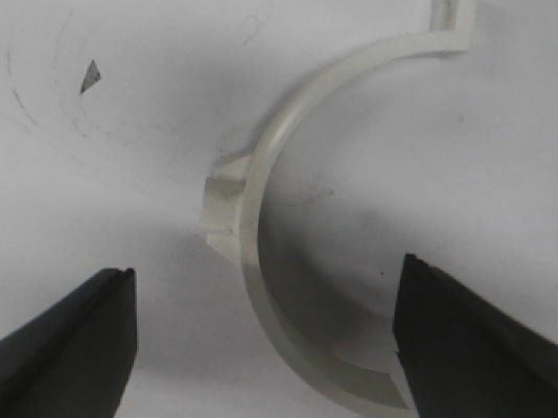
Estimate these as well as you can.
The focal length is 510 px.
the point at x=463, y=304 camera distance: 4 inches.
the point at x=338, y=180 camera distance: 7 inches.
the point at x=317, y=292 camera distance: 7 inches.
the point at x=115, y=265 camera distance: 7 inches.
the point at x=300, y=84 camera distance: 7 inches.
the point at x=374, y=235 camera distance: 7 inches.
